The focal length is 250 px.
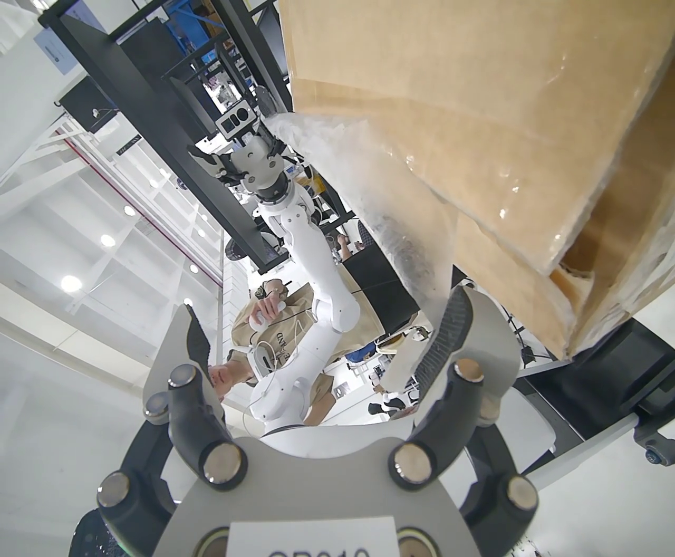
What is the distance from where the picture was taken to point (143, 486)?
0.062 meters

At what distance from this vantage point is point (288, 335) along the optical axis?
3.106ft

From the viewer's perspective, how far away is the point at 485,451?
0.069m

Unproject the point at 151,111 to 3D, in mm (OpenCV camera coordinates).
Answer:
(-487, -465, 645)

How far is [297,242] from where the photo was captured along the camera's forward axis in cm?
50.8

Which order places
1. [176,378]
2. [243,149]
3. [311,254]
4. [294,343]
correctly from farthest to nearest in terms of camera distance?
1. [294,343]
2. [311,254]
3. [243,149]
4. [176,378]

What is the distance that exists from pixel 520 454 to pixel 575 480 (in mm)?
150

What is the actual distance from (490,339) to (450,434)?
3.4 cm

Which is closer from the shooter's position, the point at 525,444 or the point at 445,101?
the point at 445,101

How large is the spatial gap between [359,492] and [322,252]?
1.635 ft

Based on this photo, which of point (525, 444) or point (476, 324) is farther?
point (525, 444)

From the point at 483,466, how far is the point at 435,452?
21 mm

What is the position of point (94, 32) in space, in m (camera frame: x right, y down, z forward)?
(-0.608, -0.647, 0.550)

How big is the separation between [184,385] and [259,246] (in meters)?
0.819

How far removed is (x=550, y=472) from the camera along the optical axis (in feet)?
1.296

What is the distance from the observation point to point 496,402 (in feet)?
0.251

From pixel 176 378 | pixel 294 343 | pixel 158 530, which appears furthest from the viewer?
pixel 294 343

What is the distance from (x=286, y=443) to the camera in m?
0.445

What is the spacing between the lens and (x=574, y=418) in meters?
0.556

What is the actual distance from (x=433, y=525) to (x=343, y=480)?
2.0 cm

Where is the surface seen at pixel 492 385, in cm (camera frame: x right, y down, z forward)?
(5.0, 3.2, 7.7)

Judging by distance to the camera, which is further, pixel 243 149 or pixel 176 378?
pixel 243 149

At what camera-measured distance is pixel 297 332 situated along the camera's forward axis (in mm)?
939
